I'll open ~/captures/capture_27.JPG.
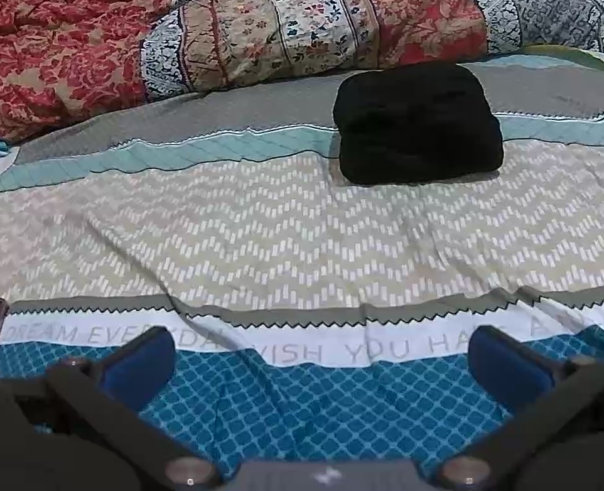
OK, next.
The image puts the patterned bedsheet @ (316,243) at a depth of 44.8 cm.
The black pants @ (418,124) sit 47.7 cm from the camera.
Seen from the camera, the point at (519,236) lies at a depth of 41.0 cm.
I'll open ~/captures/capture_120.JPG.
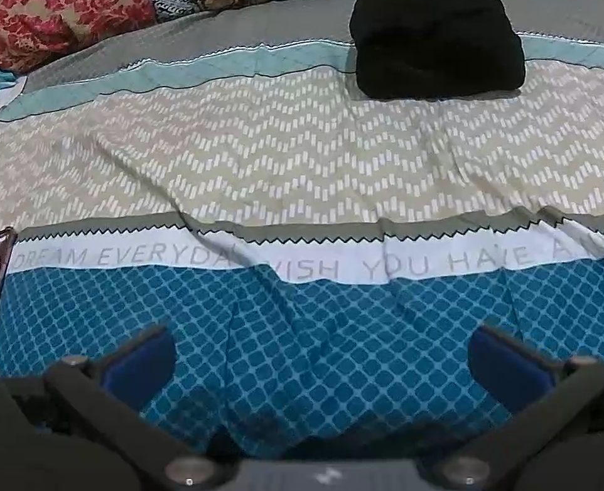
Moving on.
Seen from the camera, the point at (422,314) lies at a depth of 29.0 cm.
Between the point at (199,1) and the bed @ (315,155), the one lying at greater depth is the point at (199,1).
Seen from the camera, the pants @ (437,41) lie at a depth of 43.4 cm.
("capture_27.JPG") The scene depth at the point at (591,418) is 7.3 cm.
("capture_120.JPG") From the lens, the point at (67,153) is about 49.3 cm away.
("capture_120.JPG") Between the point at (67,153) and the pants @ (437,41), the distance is 43.4 cm.
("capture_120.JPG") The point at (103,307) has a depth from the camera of 32.8 cm.
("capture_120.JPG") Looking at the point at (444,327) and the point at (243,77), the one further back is the point at (243,77).
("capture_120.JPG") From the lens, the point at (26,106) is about 62.6 cm away.
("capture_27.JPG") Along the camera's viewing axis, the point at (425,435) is 26.4 cm out.
